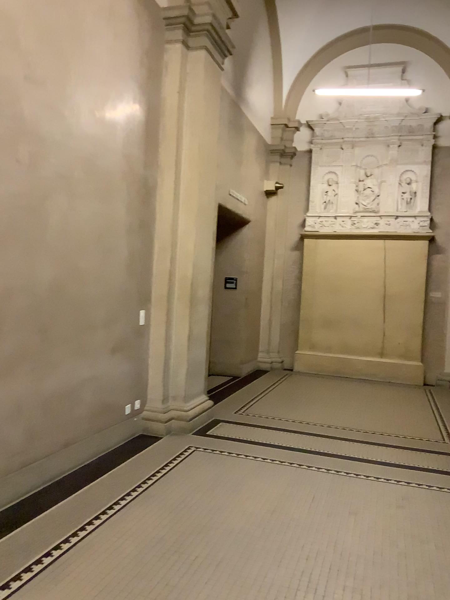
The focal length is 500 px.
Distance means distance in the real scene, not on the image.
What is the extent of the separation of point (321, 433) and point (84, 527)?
2.70m

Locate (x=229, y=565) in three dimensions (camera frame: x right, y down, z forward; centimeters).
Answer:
(2, 144, 269)

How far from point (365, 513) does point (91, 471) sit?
6.79ft

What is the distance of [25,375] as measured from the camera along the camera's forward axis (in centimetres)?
335

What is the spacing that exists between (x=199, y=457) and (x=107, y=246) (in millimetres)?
1987

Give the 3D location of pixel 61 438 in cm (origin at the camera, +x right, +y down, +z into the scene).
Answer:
(-125, 106, 377)

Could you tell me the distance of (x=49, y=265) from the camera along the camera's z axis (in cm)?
352

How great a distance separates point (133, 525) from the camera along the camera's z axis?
306 centimetres

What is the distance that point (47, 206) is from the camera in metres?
3.45

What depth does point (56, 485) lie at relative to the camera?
3.59 m

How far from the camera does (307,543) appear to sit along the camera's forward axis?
2.94 metres

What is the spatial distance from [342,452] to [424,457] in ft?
2.44

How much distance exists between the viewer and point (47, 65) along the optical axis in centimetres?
335

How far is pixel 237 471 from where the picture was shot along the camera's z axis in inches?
159

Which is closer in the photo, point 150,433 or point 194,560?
point 194,560

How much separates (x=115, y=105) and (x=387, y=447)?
3964 millimetres

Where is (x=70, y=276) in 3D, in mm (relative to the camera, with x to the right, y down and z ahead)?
(-1180, -164, 3781)

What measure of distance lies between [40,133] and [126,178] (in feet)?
4.15

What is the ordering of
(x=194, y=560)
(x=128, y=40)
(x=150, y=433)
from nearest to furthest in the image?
(x=194, y=560) < (x=128, y=40) < (x=150, y=433)

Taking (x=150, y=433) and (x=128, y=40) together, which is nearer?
(x=128, y=40)

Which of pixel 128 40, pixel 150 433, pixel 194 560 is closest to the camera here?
pixel 194 560

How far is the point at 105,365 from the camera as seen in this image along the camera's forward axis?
14.4 ft
